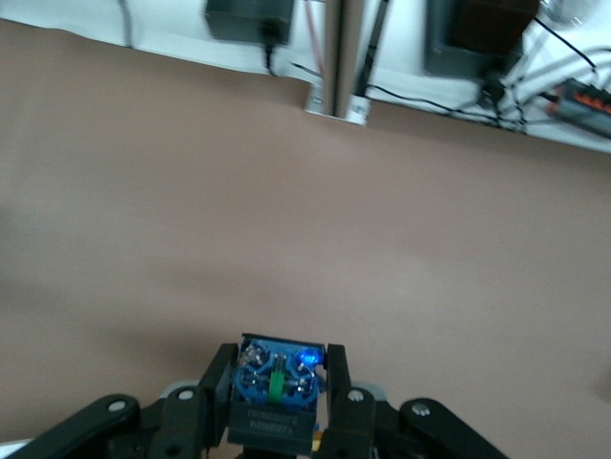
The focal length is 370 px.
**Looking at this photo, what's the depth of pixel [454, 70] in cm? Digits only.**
51.0

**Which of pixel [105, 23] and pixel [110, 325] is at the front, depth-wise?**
pixel [110, 325]

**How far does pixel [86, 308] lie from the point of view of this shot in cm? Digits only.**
47.0

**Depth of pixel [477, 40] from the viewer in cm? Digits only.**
46.7

